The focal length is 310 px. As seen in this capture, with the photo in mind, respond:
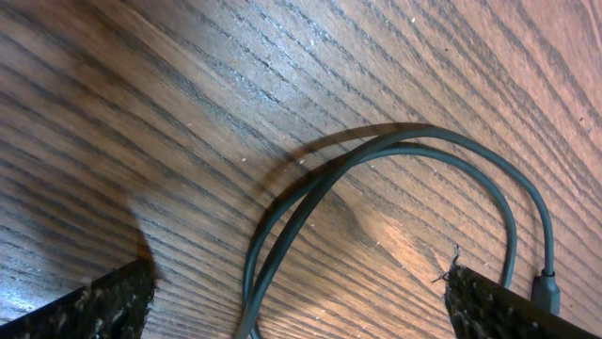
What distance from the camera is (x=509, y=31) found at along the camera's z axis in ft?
0.379

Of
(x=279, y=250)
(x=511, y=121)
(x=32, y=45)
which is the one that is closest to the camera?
(x=32, y=45)

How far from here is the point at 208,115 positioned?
0.086 meters

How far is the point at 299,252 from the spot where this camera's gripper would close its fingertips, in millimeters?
21

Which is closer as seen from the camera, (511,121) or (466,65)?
(466,65)

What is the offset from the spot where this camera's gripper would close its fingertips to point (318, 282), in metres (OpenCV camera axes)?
(0.008, 0.012, 0.030)

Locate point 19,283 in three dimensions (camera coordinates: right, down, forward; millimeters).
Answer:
(-77, 31, 83)

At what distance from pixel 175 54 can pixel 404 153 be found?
0.280ft

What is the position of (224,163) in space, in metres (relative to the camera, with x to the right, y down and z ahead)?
(-0.023, -0.002, 0.092)

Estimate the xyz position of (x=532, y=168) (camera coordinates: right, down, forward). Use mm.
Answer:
(117, -1, 153)

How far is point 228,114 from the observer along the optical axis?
0.088m

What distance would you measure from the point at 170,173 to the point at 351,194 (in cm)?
6.3

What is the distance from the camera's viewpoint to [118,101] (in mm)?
76

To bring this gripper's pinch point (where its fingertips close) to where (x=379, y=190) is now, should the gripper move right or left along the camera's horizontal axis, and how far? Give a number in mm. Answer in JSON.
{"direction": "right", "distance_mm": 31}

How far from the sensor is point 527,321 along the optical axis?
0.063m

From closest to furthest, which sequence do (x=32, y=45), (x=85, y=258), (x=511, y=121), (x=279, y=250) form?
(x=32, y=45), (x=85, y=258), (x=279, y=250), (x=511, y=121)

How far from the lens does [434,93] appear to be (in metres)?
0.112

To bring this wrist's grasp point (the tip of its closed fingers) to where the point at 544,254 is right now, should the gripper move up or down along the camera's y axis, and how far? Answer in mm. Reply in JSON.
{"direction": "down", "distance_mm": 19}

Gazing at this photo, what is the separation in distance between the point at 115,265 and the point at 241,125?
56mm

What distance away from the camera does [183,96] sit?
82mm

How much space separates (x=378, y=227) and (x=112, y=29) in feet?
0.361

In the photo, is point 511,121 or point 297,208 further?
point 511,121

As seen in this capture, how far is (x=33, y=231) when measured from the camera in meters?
0.080

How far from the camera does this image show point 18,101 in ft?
0.227

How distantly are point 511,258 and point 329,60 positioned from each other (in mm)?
161

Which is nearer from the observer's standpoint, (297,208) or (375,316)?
(297,208)

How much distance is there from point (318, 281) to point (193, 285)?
49 millimetres
